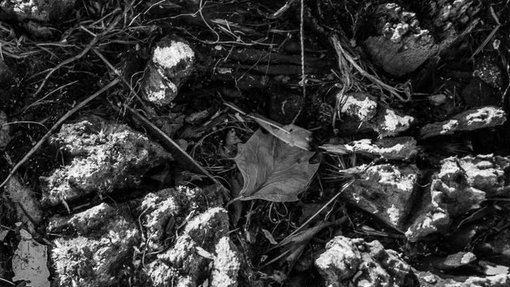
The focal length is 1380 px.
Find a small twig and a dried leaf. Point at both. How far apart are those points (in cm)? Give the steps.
Small twig: pixel (50, 132), depth ~ 49.6 cm
Dried leaf: pixel (272, 169), depth ~ 49.7 cm
Gap across the image ~ 8.1 cm
Depth gap = 49.7 - 49.6 = 0.1 cm
Distance = sqrt(gap across the image**2 + depth gap**2) = sqrt(8.1**2 + 0.1**2) = 8.1 cm
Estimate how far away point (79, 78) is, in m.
0.506
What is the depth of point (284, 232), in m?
0.498
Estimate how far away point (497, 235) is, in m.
0.490
